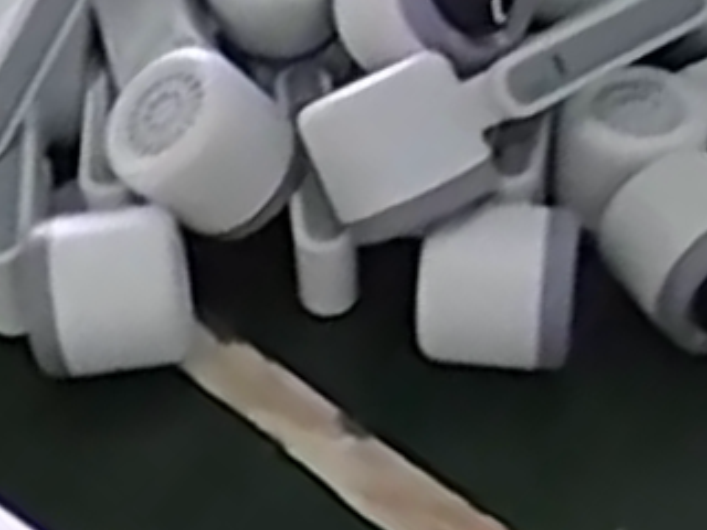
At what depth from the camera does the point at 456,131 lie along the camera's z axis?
58.1cm

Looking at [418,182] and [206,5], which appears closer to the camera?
[418,182]

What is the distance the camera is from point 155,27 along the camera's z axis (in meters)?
0.632

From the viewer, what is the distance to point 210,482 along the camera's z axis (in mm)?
575

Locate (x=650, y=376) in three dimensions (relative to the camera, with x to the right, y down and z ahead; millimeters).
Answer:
(107, 40, 584)

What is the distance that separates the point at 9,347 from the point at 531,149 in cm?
20.8

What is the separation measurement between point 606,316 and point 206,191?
0.153 metres

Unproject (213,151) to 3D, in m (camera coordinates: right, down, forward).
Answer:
(-0.050, -0.040, 0.575)

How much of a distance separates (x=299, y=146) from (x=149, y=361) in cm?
9.4

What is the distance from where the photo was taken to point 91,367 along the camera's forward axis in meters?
0.578

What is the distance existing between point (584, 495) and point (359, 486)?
0.253 ft

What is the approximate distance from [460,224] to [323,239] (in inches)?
1.97

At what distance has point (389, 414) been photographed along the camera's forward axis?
58.7 cm

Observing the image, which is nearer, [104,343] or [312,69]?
[104,343]

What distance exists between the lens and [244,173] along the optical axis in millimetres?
580

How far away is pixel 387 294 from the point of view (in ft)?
1.958

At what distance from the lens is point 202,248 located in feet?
2.050

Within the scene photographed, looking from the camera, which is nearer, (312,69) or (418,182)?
(418,182)

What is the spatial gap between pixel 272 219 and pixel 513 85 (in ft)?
0.336

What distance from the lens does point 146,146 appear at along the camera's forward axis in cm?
58.5

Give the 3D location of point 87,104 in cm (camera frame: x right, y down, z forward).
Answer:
(-10.8, -6.5, 65.8)
